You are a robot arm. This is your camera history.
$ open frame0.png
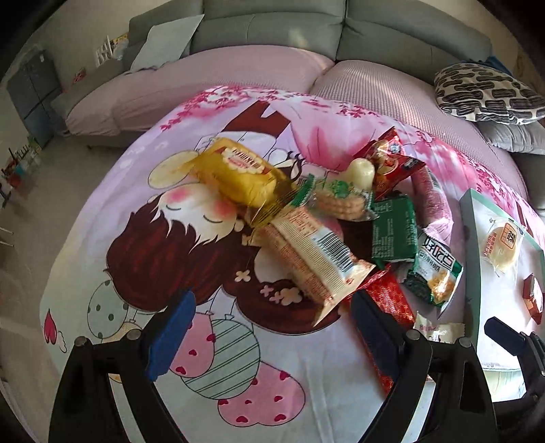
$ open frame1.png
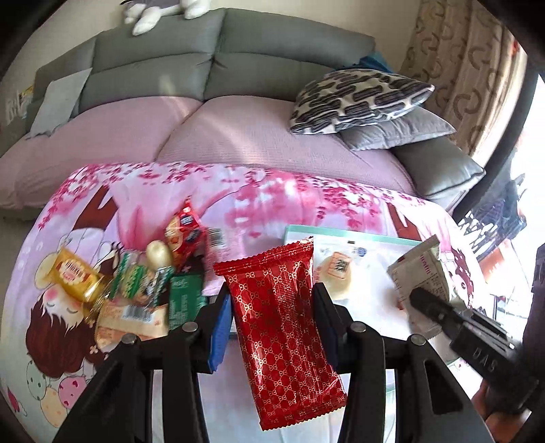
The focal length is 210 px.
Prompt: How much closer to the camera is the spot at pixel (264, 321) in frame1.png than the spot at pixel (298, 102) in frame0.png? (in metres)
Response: 0.211 metres

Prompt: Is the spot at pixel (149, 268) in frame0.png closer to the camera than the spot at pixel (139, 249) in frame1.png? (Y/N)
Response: Y

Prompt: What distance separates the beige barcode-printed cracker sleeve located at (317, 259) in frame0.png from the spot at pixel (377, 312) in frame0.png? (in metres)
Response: 0.064 metres

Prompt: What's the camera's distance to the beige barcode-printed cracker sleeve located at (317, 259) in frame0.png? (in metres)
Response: 0.144 metres

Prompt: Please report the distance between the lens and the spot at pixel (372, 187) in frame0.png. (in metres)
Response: 0.206 metres

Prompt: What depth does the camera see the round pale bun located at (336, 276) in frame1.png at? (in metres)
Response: 0.237 metres

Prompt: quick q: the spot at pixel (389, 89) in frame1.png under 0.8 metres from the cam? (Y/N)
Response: Y

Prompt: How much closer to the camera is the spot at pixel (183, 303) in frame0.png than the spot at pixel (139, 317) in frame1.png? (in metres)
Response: 0.079 metres

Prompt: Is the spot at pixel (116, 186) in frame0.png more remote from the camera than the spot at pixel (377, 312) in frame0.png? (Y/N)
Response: Y

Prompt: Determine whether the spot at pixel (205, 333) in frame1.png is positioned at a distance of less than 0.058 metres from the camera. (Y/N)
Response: N

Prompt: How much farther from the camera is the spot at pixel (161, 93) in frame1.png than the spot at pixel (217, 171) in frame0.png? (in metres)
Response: 0.500 metres

